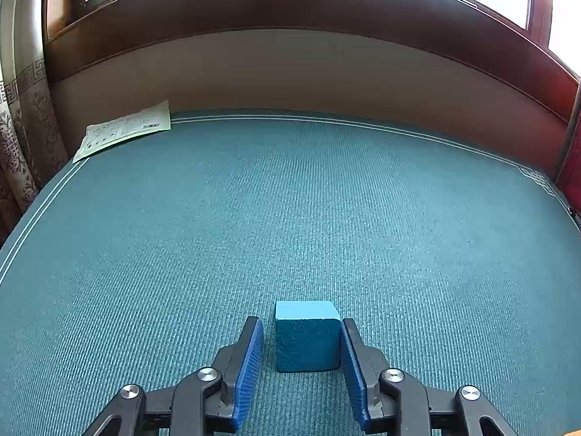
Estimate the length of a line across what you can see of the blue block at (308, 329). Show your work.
True span ≈ 3.4 cm
Opposite edges: (308, 301), (308, 371)
Span in pixels = 371 − 301 = 70 px
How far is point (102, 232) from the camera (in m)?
0.17
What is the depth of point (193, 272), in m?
0.15
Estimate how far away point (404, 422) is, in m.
0.06
